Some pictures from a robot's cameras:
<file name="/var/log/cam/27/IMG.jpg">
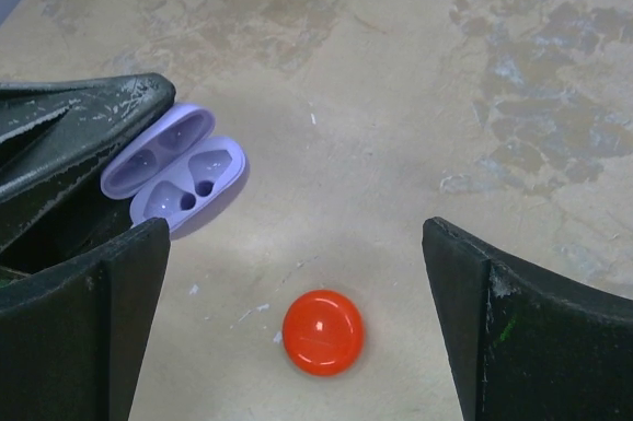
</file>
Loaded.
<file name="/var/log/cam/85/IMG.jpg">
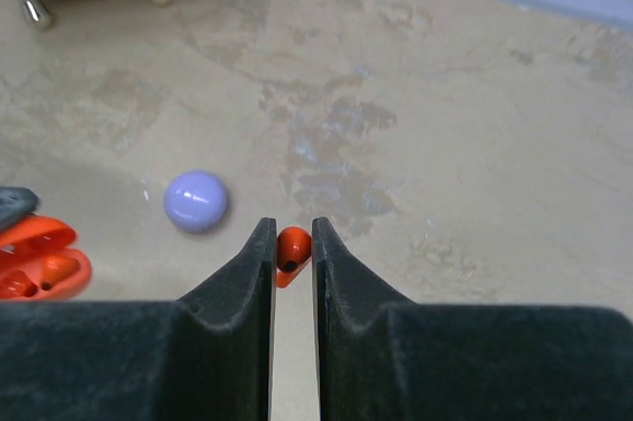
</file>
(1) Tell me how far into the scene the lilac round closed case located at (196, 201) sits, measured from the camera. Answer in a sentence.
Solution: The lilac round closed case located at (196, 201) sits 33.5 cm from the camera.
